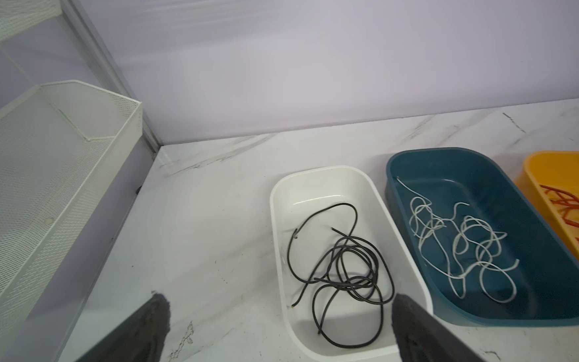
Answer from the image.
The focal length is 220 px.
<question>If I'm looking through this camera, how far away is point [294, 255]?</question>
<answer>352 millimetres</answer>
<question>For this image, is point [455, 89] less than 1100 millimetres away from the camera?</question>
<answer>yes</answer>
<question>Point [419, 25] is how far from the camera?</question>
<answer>443 millimetres</answer>
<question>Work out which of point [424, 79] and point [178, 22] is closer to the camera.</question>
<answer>point [178, 22]</answer>
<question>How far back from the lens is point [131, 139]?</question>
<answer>338 millimetres</answer>
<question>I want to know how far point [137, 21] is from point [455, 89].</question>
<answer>699 millimetres</answer>
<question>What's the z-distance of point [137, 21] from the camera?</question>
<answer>418 millimetres</answer>
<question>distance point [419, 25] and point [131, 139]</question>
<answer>555 millimetres</answer>
